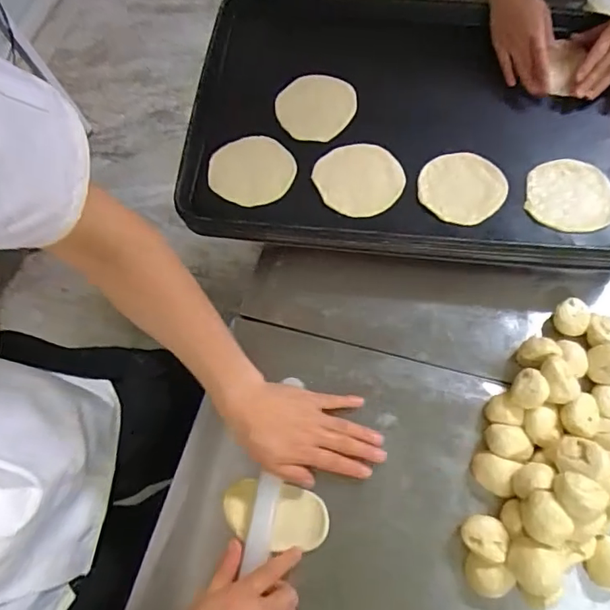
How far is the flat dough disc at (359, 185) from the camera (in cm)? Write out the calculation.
Edge pixels: (311, 180), (406, 180)
Real span ≈ 12.5 cm
Span in the image = 406 - 311 = 95 px
Focal length ≈ 510 px
Distance from the camera = focal length × real span / span in the image = 510 × 12.5 / 95 = 67.1 cm
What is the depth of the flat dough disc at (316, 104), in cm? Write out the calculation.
Edge pixels: (274, 108), (357, 108)
Real span ≈ 11.6 cm
Span in the image = 357 - 274 = 83 px
Distance from the camera = focal length × real span / span in the image = 510 × 11.6 / 83 = 71.3 cm
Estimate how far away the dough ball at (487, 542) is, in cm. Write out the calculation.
Edge pixels: (460, 537), (509, 537)
Real span ≈ 5.4 cm
Span in the image = 509 - 460 = 49 px
Distance from the camera = focal length × real span / span in the image = 510 × 5.4 / 49 = 56.2 cm
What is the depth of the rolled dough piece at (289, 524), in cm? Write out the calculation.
Edge pixels: (222, 507), (329, 528)
Real span ≈ 12.0 cm
Span in the image = √((329 - 222)² + (528 - 507)²) = 109 px
Distance from the camera = focal length × real span / span in the image = 510 × 12.0 / 109 = 56.1 cm
